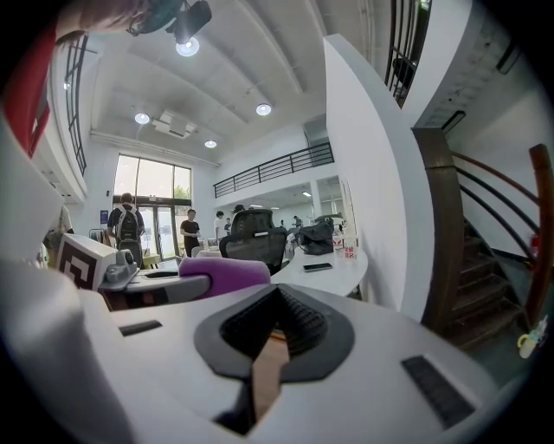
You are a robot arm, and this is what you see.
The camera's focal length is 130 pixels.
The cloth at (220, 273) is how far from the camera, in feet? 0.5
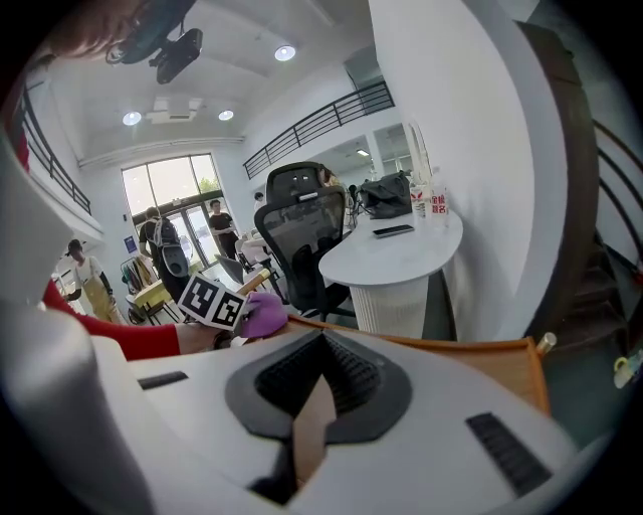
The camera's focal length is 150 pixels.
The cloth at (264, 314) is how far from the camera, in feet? 1.2
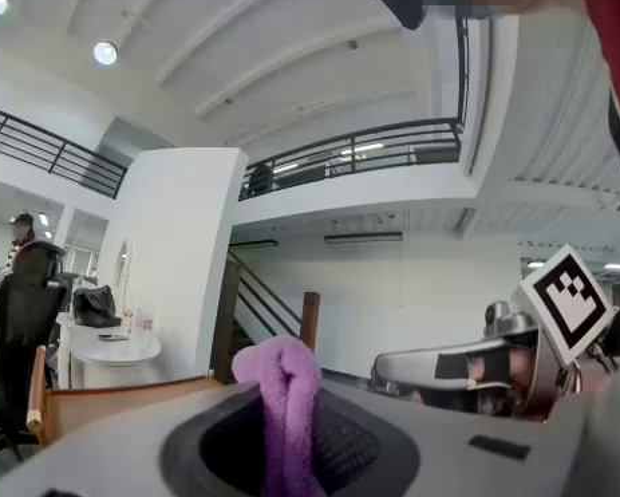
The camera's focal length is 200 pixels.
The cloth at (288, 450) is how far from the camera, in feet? 0.2
